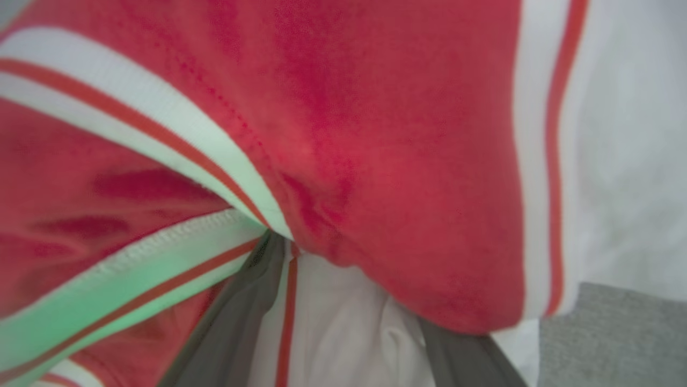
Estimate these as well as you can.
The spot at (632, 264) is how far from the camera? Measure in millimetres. approx. 88 millimetres
